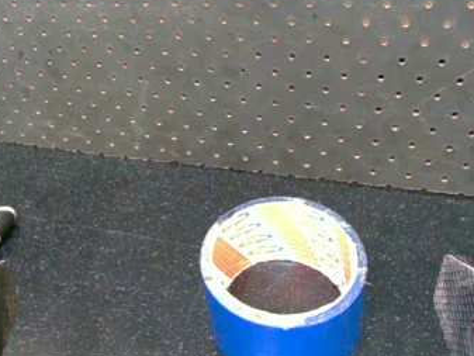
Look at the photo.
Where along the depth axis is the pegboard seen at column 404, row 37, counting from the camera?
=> I'd say 0.316 m.
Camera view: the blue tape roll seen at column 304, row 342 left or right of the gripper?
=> Right, no doubt.
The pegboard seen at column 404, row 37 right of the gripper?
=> Yes.
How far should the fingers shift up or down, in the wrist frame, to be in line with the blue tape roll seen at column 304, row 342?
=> Nudge it 0.119 m down.
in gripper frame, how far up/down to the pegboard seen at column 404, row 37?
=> The gripper should go 0.023 m down.
